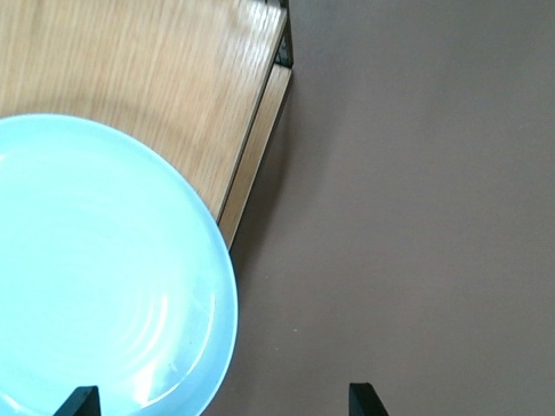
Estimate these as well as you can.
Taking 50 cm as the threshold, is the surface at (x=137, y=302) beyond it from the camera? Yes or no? No.
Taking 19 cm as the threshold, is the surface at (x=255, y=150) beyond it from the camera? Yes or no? Yes.
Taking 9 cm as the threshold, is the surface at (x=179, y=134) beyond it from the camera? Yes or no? Yes.
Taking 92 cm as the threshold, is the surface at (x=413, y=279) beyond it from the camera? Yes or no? No.
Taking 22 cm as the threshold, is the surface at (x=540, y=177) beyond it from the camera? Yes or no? Yes.
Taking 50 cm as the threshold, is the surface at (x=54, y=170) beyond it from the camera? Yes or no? No.
